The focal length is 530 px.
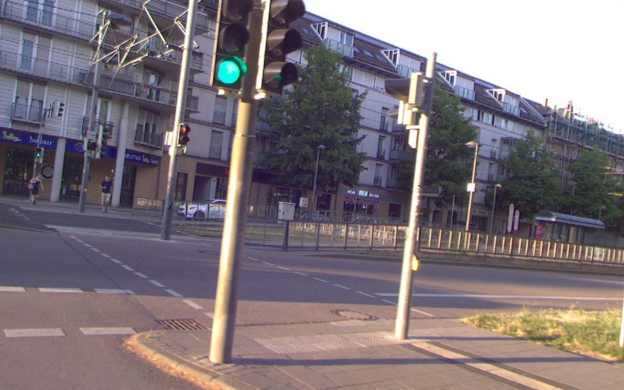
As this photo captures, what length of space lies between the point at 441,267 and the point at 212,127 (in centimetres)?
2738

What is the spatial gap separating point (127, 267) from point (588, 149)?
78.3 m

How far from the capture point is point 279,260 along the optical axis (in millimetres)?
14478

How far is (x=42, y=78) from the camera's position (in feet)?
102

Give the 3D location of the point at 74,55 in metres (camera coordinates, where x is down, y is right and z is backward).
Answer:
(-8.29, -14.72, -32.18)

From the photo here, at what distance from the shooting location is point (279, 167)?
41.0m

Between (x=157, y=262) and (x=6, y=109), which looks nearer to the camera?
(x=157, y=262)

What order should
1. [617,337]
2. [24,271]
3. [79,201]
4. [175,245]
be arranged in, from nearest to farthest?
[24,271] < [617,337] < [175,245] < [79,201]

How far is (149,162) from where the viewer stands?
3790cm

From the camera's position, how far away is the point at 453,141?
49257mm

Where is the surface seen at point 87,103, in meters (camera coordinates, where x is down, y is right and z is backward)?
(-5.53, -14.20, -32.84)

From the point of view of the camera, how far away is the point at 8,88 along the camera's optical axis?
98.9ft

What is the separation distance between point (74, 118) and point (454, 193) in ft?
110

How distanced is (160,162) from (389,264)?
86.7 ft

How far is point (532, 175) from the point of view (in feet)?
195

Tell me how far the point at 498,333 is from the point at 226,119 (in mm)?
37352

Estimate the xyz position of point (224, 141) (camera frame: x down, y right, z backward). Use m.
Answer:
(-4.22, -7.23, -43.05)

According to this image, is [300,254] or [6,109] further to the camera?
[6,109]

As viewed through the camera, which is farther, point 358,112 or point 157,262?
point 358,112

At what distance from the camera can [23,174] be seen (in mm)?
34553

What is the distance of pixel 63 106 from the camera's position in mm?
31860

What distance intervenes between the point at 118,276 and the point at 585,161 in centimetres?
7190

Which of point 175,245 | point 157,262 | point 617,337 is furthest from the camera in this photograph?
point 175,245
